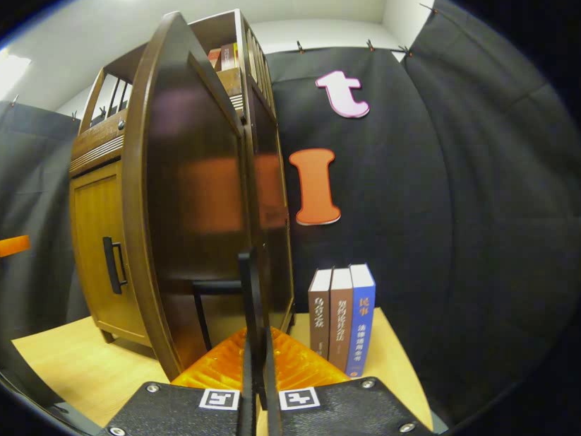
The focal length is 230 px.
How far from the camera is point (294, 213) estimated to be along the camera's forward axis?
2.840 feet

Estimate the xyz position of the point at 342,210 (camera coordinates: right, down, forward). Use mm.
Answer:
(203, -34, 860)

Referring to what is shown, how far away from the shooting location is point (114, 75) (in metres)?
0.569

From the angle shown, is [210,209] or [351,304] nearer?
[210,209]

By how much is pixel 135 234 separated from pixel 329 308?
1.268ft

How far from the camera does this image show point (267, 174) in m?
0.486

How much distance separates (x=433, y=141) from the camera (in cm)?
80.6

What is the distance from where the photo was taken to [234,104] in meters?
0.364

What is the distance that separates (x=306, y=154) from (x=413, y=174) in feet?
1.487

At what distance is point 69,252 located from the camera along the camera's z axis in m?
0.870

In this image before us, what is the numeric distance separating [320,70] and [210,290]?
3.829 ft

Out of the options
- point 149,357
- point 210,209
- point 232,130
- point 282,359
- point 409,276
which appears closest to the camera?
point 282,359

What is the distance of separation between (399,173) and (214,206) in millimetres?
845

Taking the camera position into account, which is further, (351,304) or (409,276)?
(409,276)

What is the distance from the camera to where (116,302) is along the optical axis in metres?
0.427

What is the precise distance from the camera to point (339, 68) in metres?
0.879

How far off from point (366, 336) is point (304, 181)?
0.645 meters

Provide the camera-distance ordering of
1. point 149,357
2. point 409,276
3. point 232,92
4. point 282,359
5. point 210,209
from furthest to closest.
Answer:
point 409,276 → point 149,357 → point 232,92 → point 210,209 → point 282,359

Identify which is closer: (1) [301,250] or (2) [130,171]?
(2) [130,171]

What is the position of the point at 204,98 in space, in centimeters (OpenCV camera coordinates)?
(-7.8, -13.4, 18.1)

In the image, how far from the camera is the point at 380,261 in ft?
2.737

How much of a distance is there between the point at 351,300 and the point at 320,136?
0.734 m

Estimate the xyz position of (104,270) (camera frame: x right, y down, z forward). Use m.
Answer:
(-0.477, 0.157, 0.425)
